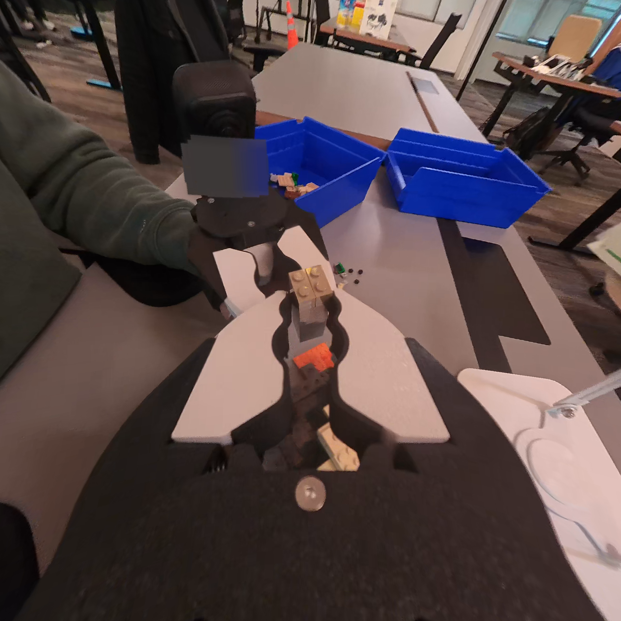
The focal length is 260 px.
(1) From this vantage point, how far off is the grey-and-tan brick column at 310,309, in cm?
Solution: 12.1 centimetres
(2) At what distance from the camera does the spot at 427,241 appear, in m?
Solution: 0.528 metres
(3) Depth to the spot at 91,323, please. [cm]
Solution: 31.3 centimetres
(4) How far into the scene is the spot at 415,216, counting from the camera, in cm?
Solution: 57.9 centimetres
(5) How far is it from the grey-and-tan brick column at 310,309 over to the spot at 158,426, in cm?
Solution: 7.4 centimetres
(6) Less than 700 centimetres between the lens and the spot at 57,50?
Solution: yes
